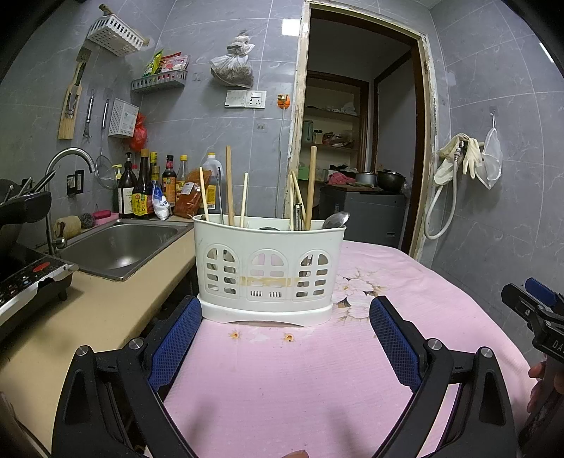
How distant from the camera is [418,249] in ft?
3.26

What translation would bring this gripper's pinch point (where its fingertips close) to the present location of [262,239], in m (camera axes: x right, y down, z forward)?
(-0.021, -0.033, 0.094)

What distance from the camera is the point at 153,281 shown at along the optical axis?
12.23 inches

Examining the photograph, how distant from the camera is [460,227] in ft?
2.58

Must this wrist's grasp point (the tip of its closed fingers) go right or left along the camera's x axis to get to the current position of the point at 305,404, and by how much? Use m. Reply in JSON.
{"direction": "right", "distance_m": 0.019}

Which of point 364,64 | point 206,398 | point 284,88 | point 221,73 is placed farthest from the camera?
point 364,64

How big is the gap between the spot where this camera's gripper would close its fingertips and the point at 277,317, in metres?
0.14

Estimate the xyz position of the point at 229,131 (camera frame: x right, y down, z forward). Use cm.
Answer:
(-22.5, -44.4, 81.2)

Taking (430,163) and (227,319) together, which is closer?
(227,319)

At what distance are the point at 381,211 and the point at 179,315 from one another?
1.43 meters

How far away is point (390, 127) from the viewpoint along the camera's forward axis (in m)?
1.52

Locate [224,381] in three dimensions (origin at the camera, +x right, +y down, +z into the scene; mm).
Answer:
(-55, 134, 164)

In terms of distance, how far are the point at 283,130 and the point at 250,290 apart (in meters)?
0.78

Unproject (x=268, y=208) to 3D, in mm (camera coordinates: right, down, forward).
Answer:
(-62, -126, 918)

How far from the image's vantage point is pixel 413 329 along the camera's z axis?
73 mm

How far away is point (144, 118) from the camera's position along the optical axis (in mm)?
720

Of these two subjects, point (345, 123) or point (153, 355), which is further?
point (345, 123)

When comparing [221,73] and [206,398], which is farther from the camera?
[221,73]

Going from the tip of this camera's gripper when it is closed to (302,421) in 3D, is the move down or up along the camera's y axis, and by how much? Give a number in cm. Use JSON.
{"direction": "down", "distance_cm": 11.4}

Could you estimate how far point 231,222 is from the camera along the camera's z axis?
27.8 cm

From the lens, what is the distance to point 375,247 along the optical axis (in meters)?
0.60

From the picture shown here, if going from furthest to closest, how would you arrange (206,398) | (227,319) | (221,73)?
(221,73) > (227,319) > (206,398)

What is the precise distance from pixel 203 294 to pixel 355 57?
2554 mm

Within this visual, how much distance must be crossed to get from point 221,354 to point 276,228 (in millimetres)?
177

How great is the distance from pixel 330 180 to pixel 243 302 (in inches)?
72.42

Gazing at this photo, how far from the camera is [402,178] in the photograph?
4.262 ft

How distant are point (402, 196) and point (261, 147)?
103.6 cm
